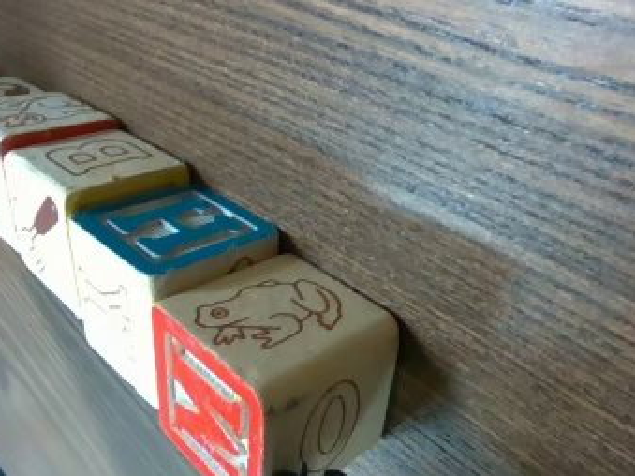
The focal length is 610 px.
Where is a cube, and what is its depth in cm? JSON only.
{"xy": [276, 345], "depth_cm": 9.4}
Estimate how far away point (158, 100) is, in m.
0.13
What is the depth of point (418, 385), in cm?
10.4
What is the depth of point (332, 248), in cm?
10.9
